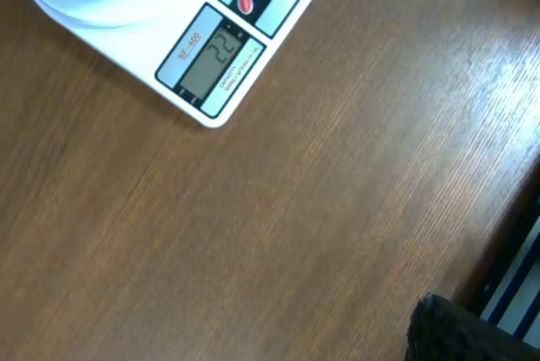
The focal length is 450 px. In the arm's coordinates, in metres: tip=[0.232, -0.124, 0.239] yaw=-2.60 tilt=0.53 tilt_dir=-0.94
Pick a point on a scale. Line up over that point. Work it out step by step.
Scale: at (192, 27)
Spot straight below the gripper: (223, 222)
Error right in the image ~ -0.022 m
Error up in the image ~ 0.143 m
Image right, in the arm's axes = (cos(yaw), sin(yaw)) = (cos(-2.60), sin(-2.60)) = (-0.857, -0.516)
Image up, in the arm's axes = (-sin(yaw), cos(yaw)) = (0.516, -0.857)
Move = error right * image right + error up * image up = -0.022 * (-0.857, -0.516) + 0.143 * (0.516, -0.857) = (0.093, -0.111) m
New position = tip + move = (0.232, -0.124) + (0.093, -0.111) = (0.325, -0.235) m
Length of the move = sqrt(0.093**2 + (-0.111)**2) = 0.145 m
Already lined up (within 0.02 m)? 0.145 >= 0.02, so no
